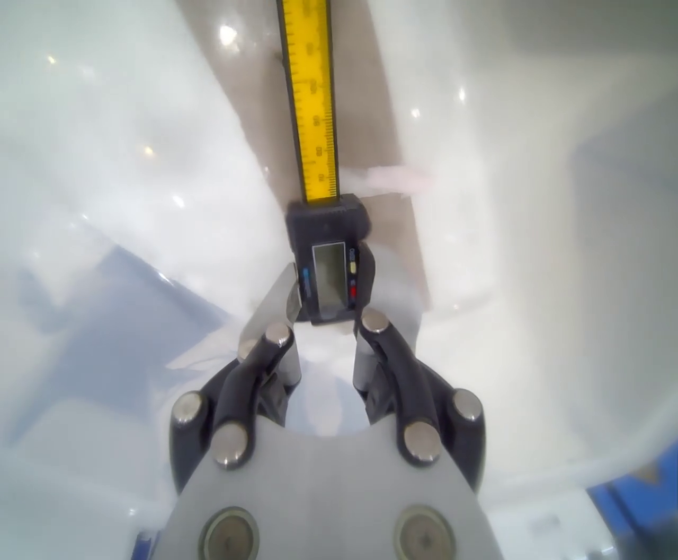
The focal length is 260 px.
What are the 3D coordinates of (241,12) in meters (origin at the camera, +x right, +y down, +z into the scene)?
(-0.031, -0.085, 0.079)

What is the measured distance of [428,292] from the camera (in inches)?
6.26

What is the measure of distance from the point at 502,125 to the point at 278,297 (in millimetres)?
119

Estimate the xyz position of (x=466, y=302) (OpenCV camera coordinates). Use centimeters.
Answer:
(8.7, 2.2, 16.7)

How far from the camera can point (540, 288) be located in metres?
0.165

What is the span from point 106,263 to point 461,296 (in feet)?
0.682

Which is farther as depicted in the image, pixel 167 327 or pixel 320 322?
pixel 167 327

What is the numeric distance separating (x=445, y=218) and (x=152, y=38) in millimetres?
140

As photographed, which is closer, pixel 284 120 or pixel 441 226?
pixel 284 120

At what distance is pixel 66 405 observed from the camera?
225 millimetres

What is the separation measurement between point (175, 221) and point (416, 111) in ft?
0.390

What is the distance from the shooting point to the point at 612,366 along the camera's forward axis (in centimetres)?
24.1

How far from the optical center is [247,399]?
0.068m

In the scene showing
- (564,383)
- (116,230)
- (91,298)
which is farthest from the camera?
(564,383)

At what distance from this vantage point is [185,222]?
4.84 inches

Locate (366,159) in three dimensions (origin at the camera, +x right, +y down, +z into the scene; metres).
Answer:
(0.014, -0.047, 0.110)

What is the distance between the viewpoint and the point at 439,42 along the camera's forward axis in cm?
8.7

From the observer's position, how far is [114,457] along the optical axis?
288 millimetres

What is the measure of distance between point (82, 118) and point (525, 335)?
292 mm

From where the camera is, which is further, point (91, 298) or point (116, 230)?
point (91, 298)

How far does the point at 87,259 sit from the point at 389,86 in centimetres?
16.9

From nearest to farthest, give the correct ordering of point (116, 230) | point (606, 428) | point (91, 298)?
point (116, 230)
point (91, 298)
point (606, 428)

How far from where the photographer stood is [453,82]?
95 mm
